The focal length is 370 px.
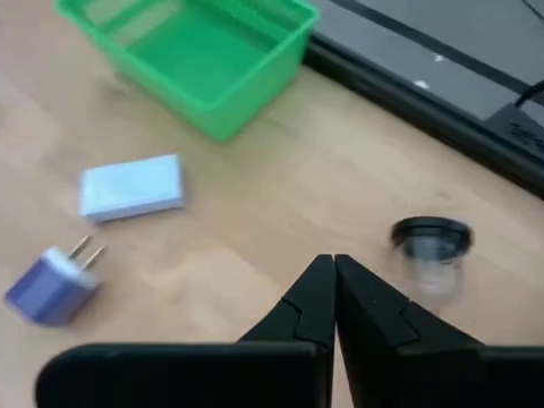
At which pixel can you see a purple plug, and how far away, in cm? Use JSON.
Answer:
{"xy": [51, 282], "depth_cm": 20.4}

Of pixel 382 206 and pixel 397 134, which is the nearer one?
pixel 382 206

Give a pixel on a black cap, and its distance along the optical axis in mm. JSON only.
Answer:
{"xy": [430, 245], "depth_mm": 195}

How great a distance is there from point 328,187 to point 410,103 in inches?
3.52

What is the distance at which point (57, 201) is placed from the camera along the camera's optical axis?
0.259 meters

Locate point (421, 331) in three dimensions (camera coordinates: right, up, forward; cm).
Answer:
(2.5, -2.1, 6.0)

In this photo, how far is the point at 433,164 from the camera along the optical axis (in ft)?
0.844

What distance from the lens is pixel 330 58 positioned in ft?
0.927

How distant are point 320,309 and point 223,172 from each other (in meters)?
0.203

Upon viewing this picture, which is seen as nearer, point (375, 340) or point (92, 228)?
point (375, 340)

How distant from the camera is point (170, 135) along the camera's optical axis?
279mm

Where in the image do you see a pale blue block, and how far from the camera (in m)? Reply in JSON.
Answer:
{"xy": [133, 186], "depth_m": 0.242}

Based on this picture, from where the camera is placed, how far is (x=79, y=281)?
0.208 meters

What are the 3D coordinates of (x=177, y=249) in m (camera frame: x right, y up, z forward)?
(-0.060, -0.029, 0.240)

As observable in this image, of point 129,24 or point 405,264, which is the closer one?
point 405,264

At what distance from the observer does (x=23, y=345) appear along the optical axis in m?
0.219

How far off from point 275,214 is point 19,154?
0.193m

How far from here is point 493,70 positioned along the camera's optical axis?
126.0cm

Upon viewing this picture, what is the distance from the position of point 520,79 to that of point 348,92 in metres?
1.303

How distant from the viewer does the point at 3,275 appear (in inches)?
9.36
